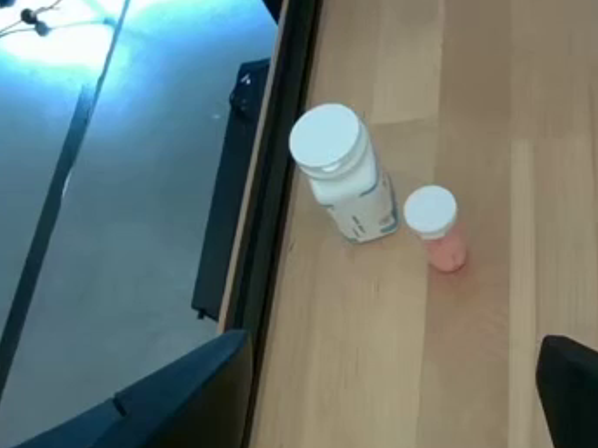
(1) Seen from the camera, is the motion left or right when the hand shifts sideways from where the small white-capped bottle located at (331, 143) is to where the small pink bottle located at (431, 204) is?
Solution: right
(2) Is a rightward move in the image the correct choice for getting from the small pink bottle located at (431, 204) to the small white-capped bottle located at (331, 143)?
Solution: no
